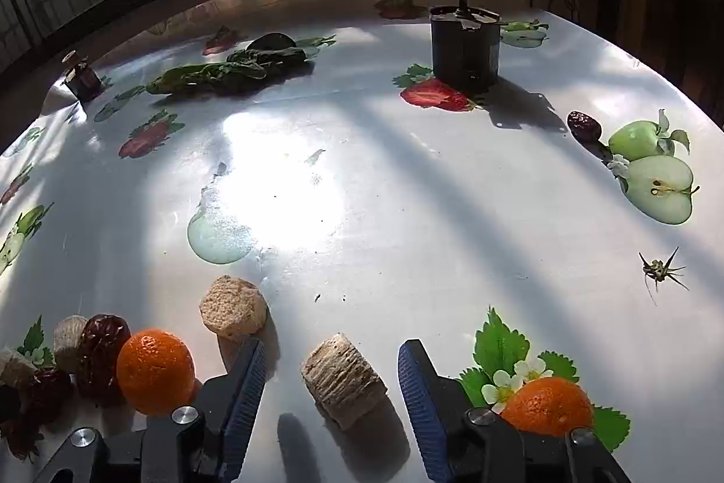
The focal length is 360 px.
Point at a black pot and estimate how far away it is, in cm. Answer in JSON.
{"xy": [466, 43], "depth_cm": 22.2}
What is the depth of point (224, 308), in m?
0.142
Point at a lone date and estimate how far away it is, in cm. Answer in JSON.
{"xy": [585, 125], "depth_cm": 18.1}
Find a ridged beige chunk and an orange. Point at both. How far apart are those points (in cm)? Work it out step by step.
Ridged beige chunk: pixel (344, 388), depth ≈ 10.5 cm
Orange: pixel (156, 370), depth ≈ 11.6 cm
Difference in the image plane ≈ 6.9 cm
Depth difference = 11.6 - 10.5 = 1.1 cm
Total distance = √(difference in the image plane² + depth difference²) = √(6.9² + 1.1²) = 7.0 cm
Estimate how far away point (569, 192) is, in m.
0.166
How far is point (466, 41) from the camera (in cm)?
22.1
